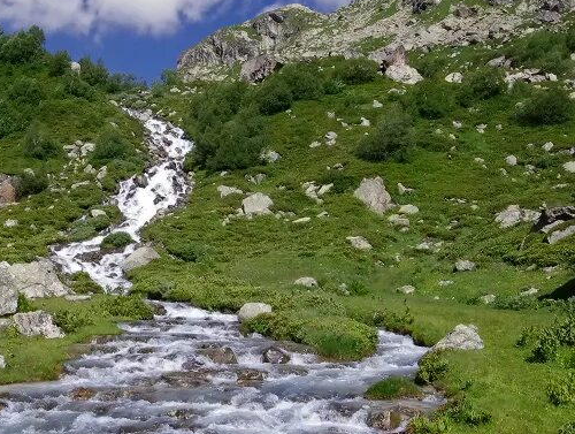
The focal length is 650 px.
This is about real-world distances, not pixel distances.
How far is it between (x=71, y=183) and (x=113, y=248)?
647 inches

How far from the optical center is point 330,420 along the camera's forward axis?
2400 cm

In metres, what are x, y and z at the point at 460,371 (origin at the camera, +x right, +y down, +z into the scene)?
(6.69, 6.31, 27.75)

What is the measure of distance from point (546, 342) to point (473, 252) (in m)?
27.9

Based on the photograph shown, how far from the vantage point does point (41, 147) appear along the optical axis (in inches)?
2945

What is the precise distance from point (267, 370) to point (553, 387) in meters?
11.8

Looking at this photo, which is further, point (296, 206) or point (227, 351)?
point (296, 206)

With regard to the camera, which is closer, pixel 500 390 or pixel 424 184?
pixel 500 390

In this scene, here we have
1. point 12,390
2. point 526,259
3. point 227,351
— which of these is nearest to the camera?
point 12,390

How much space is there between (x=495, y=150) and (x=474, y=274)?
32.2m

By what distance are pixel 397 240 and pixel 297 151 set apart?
25732 mm

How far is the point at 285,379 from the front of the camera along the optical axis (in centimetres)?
2910

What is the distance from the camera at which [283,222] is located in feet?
215

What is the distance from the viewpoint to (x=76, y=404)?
2433cm

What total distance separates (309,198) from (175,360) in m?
40.6

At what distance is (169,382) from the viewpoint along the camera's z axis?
92.1ft

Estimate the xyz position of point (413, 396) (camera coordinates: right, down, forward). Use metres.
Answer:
(4.71, 7.06, 26.36)

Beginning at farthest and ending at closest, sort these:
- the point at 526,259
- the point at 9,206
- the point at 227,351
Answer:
the point at 9,206
the point at 526,259
the point at 227,351

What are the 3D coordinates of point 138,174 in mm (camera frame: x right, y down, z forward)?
(-17901, -5036, 77349)

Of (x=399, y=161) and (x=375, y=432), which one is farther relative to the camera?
(x=399, y=161)

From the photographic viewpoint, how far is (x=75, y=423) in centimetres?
2223

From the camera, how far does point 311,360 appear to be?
1295 inches

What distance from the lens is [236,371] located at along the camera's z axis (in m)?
30.0
